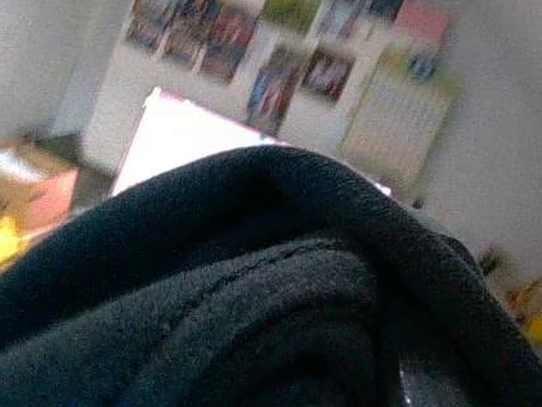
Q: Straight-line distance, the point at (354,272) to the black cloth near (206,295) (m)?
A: 0.02
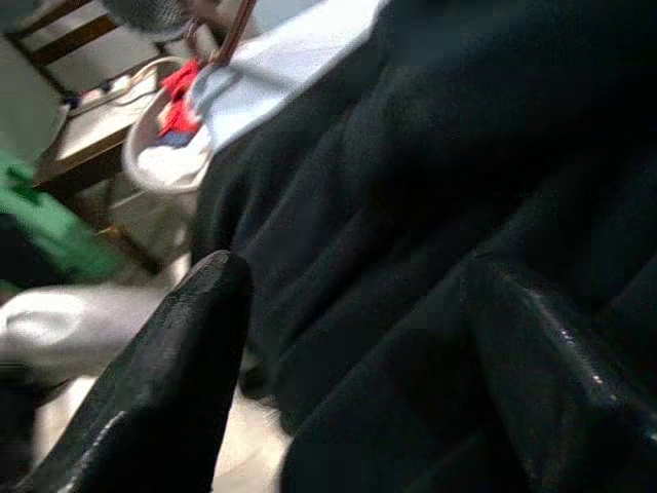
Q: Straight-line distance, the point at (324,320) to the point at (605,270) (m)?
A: 0.08
